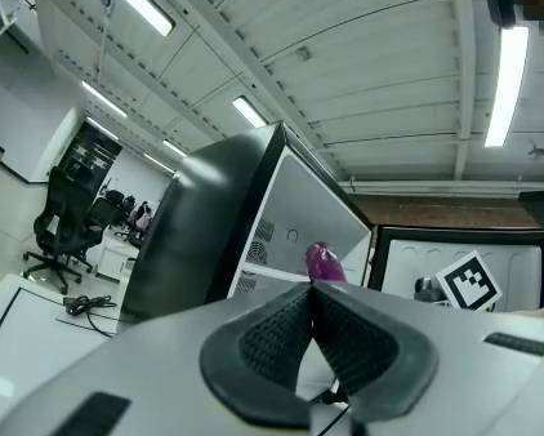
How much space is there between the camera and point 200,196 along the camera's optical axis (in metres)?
0.286

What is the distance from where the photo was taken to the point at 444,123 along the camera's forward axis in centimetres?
145.8

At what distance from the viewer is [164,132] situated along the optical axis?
427.4 centimetres

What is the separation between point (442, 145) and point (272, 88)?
7.401ft

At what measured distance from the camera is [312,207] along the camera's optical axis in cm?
41.9

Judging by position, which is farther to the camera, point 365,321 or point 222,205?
point 222,205

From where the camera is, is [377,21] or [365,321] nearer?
[365,321]

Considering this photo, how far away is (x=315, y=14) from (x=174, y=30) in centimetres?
169.7

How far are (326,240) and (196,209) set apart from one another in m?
0.391

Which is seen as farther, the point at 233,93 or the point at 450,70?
the point at 233,93

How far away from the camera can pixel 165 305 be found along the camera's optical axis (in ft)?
0.791

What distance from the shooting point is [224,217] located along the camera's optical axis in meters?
0.214

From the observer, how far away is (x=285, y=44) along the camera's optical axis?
1.436 m

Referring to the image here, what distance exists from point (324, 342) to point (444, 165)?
10.524 feet

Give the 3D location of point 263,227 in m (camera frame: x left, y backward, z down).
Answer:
(0.021, -0.500, 0.025)

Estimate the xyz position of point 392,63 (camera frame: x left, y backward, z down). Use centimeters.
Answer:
(-103.3, -117.7, -135.7)

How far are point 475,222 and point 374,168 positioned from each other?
177.0cm

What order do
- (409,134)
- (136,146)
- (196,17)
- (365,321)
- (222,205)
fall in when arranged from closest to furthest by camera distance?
(365,321) < (222,205) < (196,17) < (409,134) < (136,146)

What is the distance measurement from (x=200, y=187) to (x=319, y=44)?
1.890m

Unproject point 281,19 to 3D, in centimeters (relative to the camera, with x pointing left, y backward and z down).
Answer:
(-0.4, -119.9, -172.2)

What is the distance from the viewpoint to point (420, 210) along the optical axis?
2382 millimetres

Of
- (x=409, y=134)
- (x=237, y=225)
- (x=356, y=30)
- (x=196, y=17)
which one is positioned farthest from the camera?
(x=409, y=134)

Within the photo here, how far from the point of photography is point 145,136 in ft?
13.828
